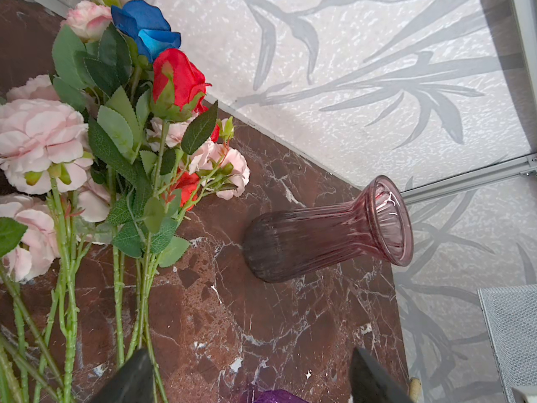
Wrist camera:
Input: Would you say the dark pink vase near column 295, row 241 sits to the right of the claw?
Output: Yep.
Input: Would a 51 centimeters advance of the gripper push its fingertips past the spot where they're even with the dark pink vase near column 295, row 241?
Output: Yep.
